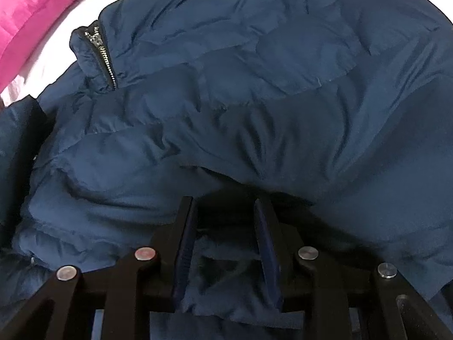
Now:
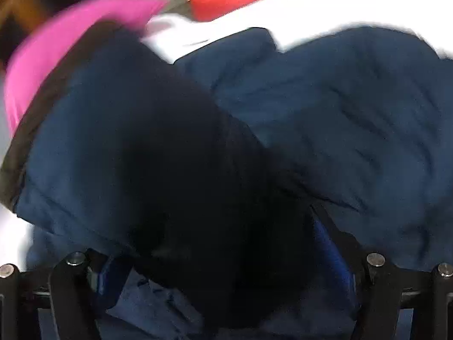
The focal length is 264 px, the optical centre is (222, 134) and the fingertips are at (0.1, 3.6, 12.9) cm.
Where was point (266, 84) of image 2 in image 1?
[186, 25]
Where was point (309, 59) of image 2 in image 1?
out of view
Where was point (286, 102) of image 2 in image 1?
[200, 43]
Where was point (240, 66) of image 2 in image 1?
[164, 8]
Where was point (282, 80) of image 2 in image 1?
[203, 20]
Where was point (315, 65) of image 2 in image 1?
[238, 1]
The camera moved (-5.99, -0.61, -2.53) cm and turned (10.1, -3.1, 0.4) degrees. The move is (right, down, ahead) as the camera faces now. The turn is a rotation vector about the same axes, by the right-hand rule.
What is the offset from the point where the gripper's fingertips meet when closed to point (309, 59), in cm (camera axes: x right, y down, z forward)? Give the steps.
Same point in image 1: out of view, so can't triangulate
Depth ≈ 22.7 cm
Right of the camera ≈ 8.0 cm
Down from the camera ≈ -7.0 cm
From the fingertips = (right, down, depth) − fingertips = (8.0, -7.0, 22.7) − (0.1, 3.6, 12.9) = (7.9, -10.6, 9.8) cm
Between the fingers? no
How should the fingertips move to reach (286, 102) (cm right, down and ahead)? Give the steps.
Same point in image 1: (200, 43)
Lens distortion: small
Corrected for the turn = (200, 43) rotated by (-10.1, 3.1, -0.4) degrees = (215, 93)
Shift in x = 215 − 286 = -71 px
Pixels from centre = 215 − 222 = -7 px
Depth = (focal length × move right − pixels from centre × move ahead) ÷ shift = (264 × (-5.99) − (-7) × (-2.53)) ÷ (-71) = (-1581.36 − 17.71) ÷ (-71) = -1599.07 ÷ (-71) = 22.5 cm
Right of the camera ≈ 5.6 cm
Down from the camera ≈ -2.8 cm
From the fingertips = (right, down, depth) − fingertips = (5.6, -2.8, 22.5) − (0.1, 3.6, 12.9) = (5.5, -6.4, 9.6) cm
Between the fingers? no
